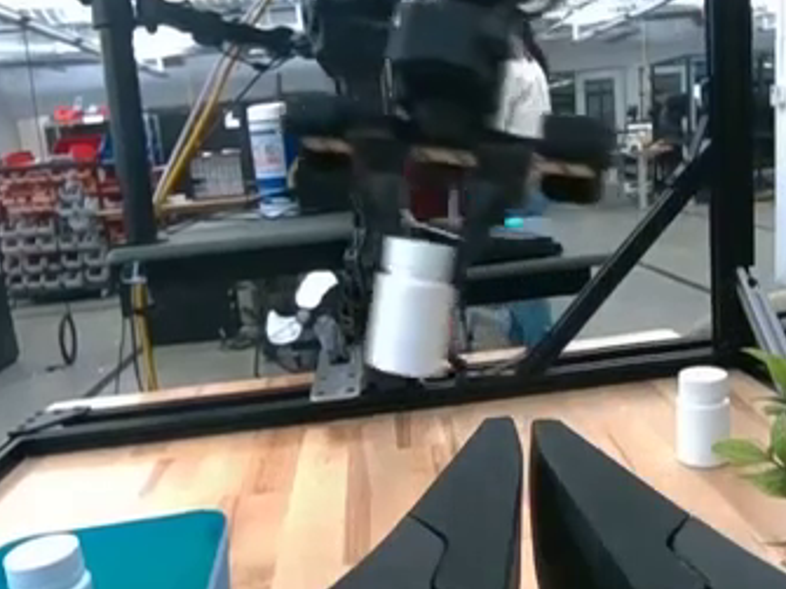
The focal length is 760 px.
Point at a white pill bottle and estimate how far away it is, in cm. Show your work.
Pixel: (411, 301)
Opposite edges: (404, 377), (420, 239)
Apparent size = √((420 − 404)² + (377 − 239)²) = 139 px
True size ≈ 7.2 cm
Depth = focal length × true size / apparent size = 760 × 7.2 / 139 = 39.4 cm
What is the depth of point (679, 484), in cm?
57.5
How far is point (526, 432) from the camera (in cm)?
68.9
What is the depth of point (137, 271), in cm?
111.6
